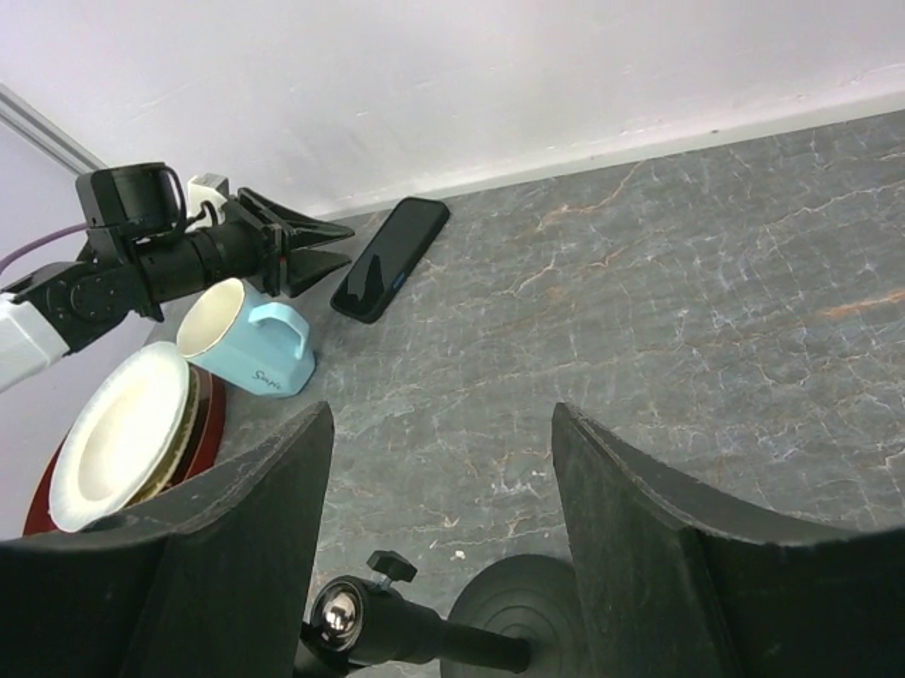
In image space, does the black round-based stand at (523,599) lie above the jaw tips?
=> no
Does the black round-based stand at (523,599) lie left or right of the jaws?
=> right
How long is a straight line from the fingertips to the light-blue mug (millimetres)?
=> about 373 mm
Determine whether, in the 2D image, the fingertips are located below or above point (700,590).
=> above
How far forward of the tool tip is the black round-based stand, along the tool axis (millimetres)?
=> about 12 mm
